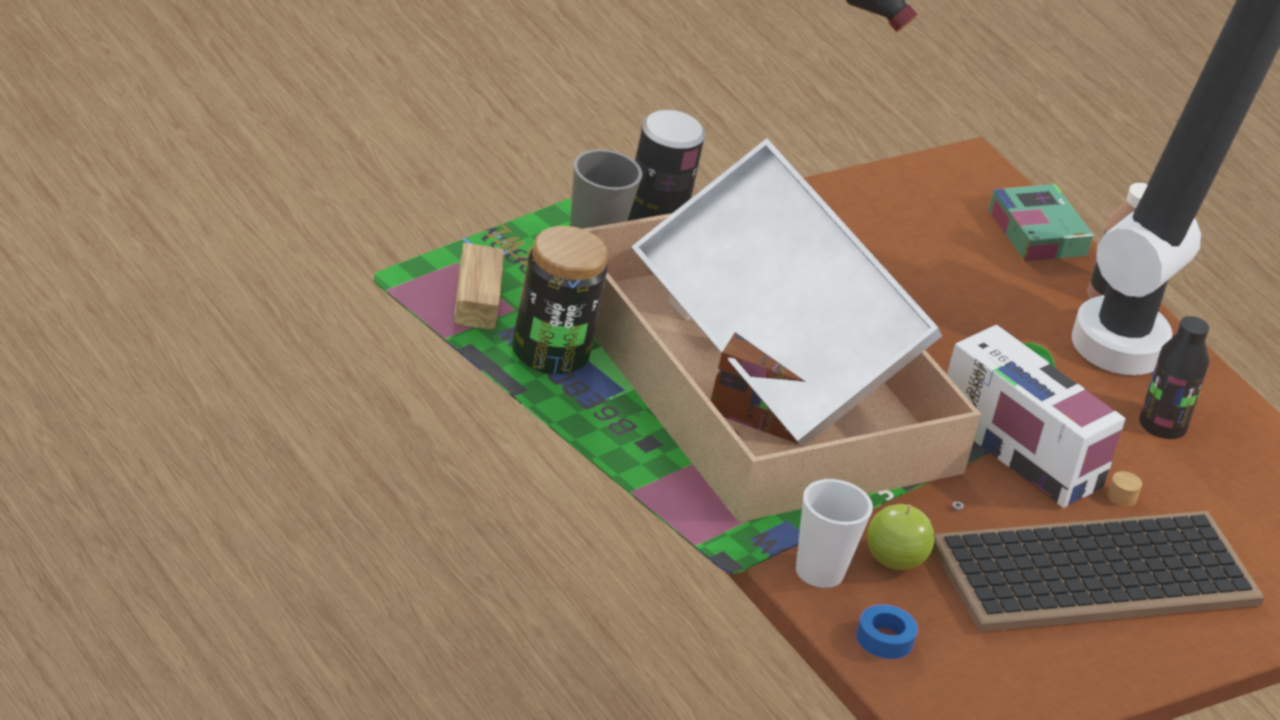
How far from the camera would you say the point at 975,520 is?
12.542 feet

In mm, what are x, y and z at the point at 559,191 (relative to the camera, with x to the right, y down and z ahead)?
(-111, -232, 5423)

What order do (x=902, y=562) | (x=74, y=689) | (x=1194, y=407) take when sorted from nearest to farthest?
1. (x=902, y=562)
2. (x=1194, y=407)
3. (x=74, y=689)

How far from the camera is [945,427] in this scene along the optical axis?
3816 millimetres

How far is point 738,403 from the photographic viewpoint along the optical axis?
3.859 m

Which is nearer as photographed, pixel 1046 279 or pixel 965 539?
pixel 965 539

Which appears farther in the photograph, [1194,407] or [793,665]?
[793,665]

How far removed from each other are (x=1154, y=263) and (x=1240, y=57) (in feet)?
0.833

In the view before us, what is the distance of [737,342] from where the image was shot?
3850mm

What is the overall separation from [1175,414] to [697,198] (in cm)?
53.1

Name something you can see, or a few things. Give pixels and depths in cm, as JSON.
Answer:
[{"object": "tray", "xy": [787, 290], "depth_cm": 386.6}, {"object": "box", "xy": [1040, 222], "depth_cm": 420.8}]

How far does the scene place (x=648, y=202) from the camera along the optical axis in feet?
13.380

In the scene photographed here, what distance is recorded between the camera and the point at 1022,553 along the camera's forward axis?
3.766 meters

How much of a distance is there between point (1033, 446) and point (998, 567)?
0.543 feet

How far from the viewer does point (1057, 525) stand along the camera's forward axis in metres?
3.816

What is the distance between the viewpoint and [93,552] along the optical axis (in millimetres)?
4655

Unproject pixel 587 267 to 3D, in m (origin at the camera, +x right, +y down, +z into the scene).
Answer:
(-0.051, -0.090, 3.813)

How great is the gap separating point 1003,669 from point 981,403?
0.345 m
